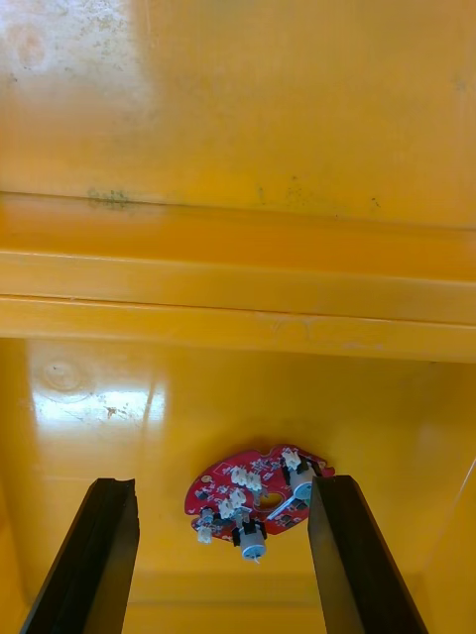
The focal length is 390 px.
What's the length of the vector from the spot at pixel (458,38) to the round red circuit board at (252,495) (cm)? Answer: roughly 24.9 cm
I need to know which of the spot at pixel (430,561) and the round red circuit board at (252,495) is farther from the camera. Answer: That would be the spot at pixel (430,561).
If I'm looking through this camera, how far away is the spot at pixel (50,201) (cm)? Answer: Looks like 17.0 cm.
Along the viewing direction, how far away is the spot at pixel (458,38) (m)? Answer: The spot at pixel (458,38) sits about 0.151 m away.
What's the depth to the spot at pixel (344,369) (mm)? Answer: About 215 mm.
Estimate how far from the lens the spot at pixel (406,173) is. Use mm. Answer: Around 172 mm.
